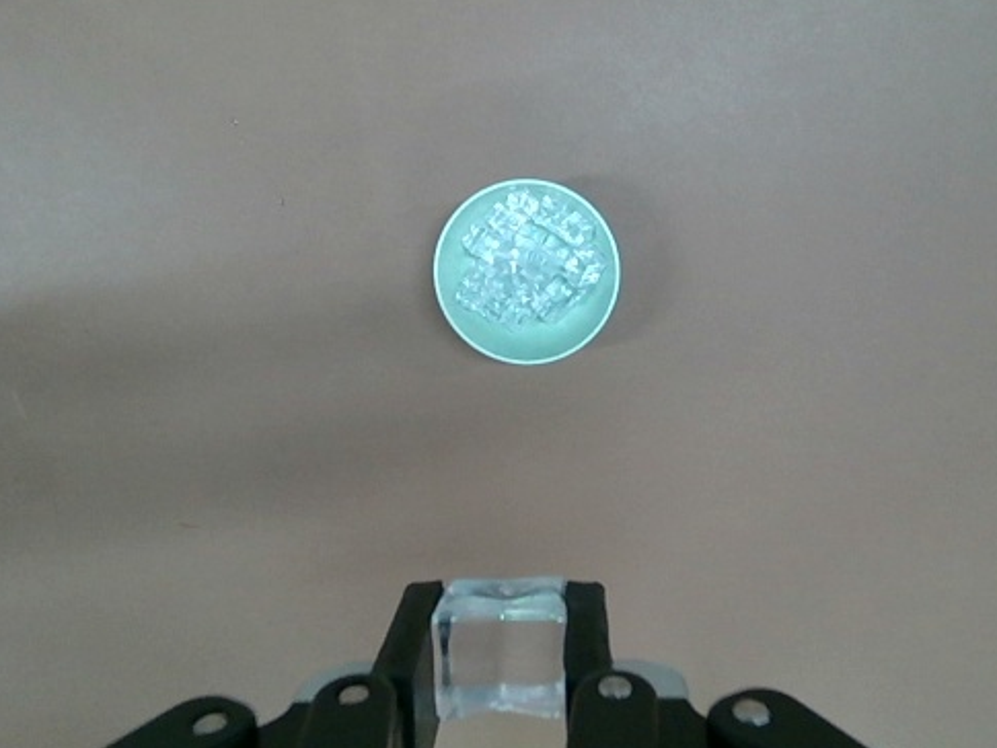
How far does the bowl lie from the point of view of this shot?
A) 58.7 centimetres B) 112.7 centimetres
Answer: A)
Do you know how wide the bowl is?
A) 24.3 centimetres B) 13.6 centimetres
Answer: B)
